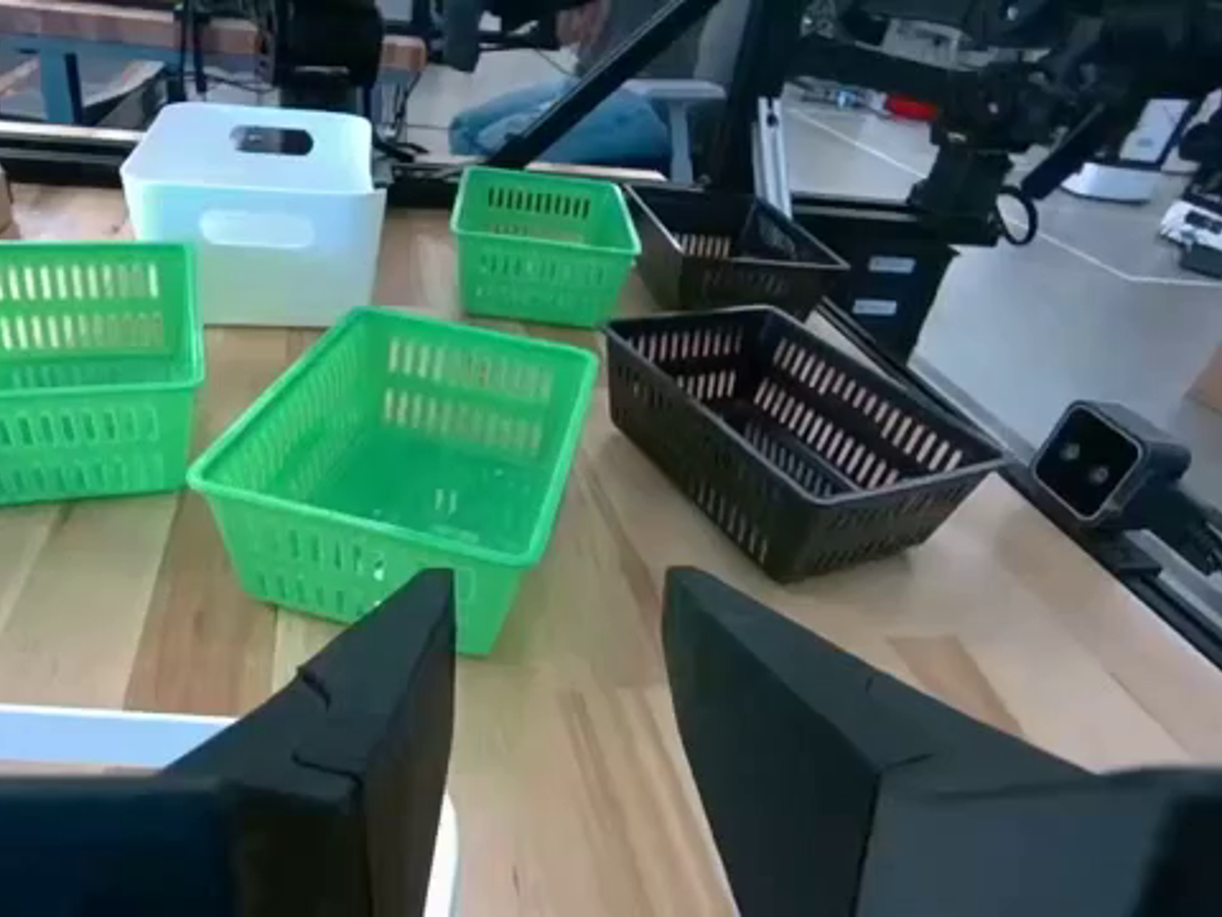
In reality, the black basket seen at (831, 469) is 17 cm wide.
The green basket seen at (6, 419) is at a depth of 29 cm.
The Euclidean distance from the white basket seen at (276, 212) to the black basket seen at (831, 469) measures 32 cm.
